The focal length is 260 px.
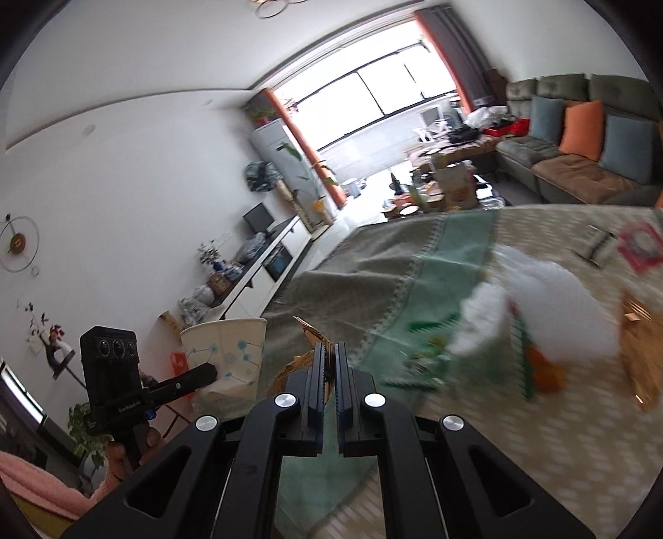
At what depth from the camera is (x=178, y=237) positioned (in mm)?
1970

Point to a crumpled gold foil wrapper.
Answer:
[314, 331]

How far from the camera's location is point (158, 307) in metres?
1.668

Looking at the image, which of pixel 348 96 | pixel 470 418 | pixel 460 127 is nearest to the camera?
pixel 470 418

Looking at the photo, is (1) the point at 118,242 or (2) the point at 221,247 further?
(2) the point at 221,247

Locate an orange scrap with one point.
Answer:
(546, 373)

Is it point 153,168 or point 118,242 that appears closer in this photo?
point 118,242

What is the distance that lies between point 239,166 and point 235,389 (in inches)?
129.52

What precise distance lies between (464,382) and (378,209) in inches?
116.77

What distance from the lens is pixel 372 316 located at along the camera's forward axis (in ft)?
0.952

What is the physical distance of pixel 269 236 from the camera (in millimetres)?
2772

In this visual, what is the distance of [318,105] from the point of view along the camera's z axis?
4.044 meters

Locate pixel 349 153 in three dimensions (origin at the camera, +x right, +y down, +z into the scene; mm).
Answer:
(411, -2525, 4407)

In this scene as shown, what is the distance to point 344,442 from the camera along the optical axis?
2.54 inches

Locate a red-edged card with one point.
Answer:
(640, 247)

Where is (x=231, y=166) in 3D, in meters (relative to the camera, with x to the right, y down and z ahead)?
(-1.182, -1.456, 2.739)

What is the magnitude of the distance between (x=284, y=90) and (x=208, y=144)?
1.977 metres

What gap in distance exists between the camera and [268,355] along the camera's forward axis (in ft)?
1.055

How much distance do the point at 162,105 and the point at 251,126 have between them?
1723 millimetres

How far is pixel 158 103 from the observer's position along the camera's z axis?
163.0 centimetres
